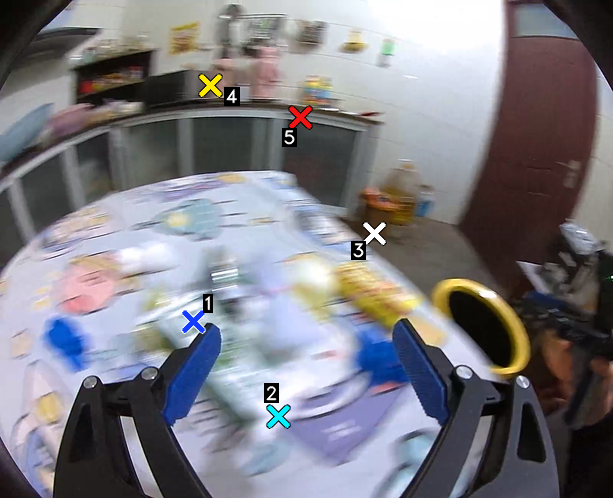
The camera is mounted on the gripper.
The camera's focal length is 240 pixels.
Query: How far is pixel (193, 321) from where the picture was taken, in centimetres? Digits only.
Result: 21.7
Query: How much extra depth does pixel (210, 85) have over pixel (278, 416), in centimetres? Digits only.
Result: 105.4
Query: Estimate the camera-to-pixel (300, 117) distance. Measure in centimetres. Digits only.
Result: 106.3
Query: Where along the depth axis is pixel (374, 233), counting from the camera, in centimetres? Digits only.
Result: 147.8
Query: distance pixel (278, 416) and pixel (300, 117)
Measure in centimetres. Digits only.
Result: 125.5
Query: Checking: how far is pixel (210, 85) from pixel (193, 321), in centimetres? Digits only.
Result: 175.6
